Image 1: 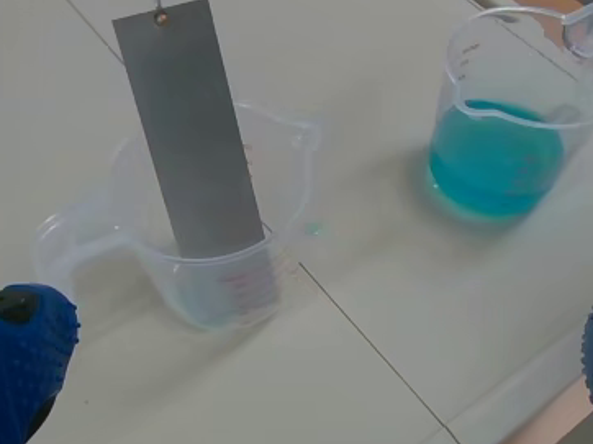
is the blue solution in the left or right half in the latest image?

Right

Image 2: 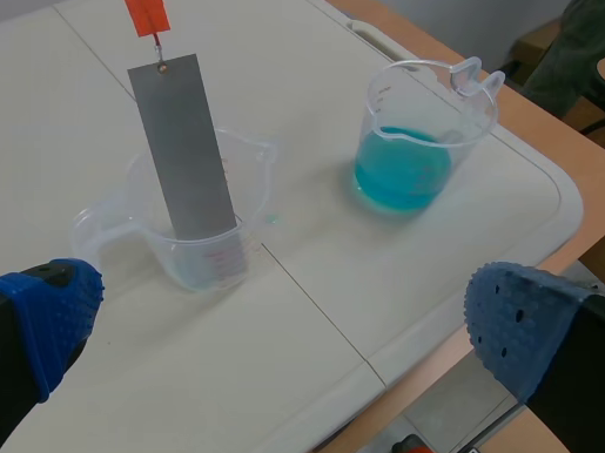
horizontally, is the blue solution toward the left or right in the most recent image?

Right

